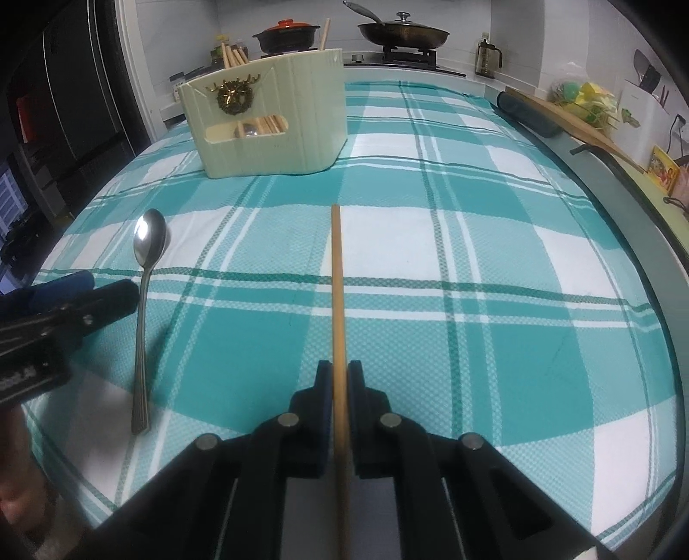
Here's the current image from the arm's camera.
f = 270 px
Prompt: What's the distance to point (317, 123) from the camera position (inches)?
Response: 8.0 inches.

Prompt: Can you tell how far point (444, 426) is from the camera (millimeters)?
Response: 107 millimeters.

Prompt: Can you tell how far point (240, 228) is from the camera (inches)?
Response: 7.8 inches.

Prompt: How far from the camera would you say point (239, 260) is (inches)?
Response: 7.0 inches.

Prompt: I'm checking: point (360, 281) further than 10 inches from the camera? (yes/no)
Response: No.

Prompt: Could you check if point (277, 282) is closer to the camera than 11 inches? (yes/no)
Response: Yes.

